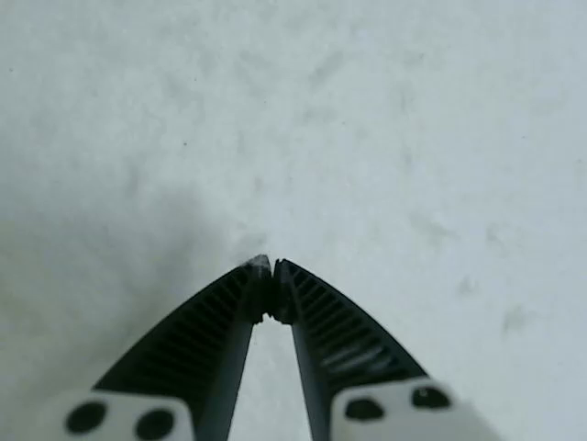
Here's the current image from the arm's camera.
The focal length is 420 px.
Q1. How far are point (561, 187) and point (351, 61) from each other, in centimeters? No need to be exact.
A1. 14 cm

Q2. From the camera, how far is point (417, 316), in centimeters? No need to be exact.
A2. 19 cm

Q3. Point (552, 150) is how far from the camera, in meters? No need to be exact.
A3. 0.24 m

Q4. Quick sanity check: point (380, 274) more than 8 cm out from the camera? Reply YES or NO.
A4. YES

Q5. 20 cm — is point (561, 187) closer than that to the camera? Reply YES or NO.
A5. NO

